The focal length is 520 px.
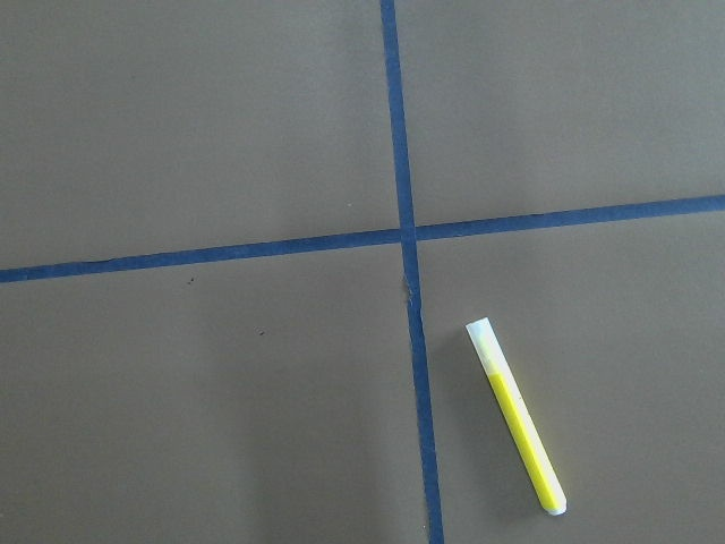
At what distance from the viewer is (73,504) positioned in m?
0.379

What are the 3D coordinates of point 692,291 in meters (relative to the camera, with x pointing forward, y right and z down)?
(0.345, 0.217, 0.014)

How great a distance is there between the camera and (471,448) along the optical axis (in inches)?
13.92

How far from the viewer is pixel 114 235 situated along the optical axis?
388 millimetres

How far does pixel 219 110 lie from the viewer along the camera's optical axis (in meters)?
0.385

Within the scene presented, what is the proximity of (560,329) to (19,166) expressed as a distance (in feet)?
1.362

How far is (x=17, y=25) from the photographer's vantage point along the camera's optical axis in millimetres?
406

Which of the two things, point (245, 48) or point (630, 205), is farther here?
point (245, 48)

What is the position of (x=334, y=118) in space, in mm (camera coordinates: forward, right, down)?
(376, -21, -109)

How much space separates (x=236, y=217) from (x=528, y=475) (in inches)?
10.59

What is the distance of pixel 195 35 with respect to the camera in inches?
15.37

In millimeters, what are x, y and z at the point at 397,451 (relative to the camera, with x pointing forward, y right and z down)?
(358, 23, 124)

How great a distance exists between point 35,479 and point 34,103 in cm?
28.3

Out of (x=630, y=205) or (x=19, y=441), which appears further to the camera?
(x=19, y=441)

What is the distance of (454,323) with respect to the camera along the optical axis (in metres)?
0.360

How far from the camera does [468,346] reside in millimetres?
358

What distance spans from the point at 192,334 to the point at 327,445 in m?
0.125

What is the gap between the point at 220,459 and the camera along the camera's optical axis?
37.0cm

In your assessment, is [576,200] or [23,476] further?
[23,476]

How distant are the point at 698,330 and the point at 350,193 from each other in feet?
0.819

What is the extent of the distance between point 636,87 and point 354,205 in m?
0.209
